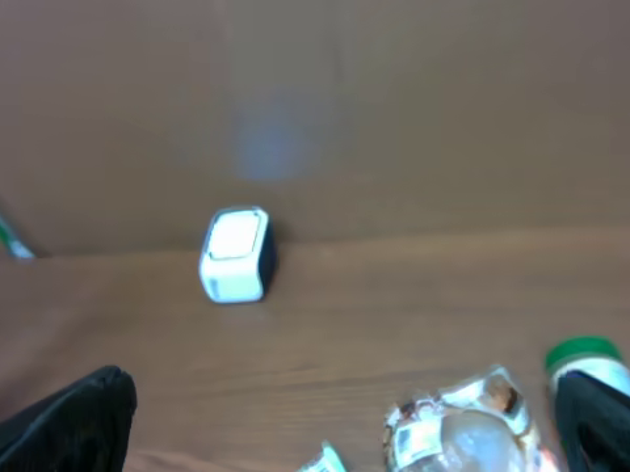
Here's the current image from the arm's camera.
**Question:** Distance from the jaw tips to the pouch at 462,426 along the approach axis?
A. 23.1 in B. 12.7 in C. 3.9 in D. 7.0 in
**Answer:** D

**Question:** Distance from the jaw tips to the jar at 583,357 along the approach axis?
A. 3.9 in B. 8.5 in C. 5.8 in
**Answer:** B

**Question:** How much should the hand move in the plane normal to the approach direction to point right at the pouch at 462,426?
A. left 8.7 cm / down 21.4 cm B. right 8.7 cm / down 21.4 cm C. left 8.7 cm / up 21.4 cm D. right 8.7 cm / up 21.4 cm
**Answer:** B

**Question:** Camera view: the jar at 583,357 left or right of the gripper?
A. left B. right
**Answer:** B

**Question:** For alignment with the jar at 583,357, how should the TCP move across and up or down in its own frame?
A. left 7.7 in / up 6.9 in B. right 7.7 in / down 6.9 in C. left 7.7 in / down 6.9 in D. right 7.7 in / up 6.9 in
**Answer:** B

